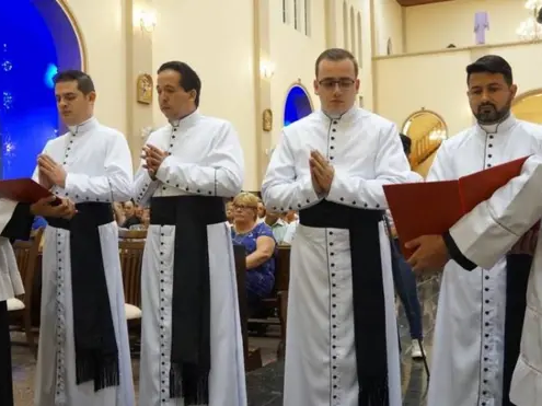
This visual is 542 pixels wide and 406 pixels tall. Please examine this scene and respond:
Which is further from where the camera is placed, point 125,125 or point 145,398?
point 125,125

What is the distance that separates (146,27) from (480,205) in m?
8.09

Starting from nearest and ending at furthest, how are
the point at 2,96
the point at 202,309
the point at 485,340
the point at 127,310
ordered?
the point at 485,340 → the point at 202,309 → the point at 127,310 → the point at 2,96

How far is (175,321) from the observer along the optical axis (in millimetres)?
3326

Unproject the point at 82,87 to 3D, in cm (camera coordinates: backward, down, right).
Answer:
(-360, -62, -100)

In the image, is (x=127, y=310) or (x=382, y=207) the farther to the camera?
(x=127, y=310)

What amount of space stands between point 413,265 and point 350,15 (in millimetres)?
17244

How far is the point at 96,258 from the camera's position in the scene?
3.53m

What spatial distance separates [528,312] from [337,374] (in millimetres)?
1348

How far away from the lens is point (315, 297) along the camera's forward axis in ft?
9.75

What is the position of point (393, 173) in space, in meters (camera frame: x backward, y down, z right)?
(-2.97, -0.13, 0.54)

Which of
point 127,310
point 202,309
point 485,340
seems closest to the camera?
point 485,340

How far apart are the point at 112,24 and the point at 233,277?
612cm

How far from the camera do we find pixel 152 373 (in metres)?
3.38

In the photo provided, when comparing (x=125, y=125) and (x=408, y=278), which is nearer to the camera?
(x=408, y=278)

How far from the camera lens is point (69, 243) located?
3.51m

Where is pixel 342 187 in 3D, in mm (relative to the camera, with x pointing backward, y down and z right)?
(-2812, -64, 297)

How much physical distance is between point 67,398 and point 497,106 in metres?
2.56

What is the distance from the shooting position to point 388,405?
2954 mm

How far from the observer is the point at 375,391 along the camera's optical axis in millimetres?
2899

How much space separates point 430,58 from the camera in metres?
18.8

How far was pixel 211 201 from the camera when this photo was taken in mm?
3388

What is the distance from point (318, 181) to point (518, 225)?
1.24m
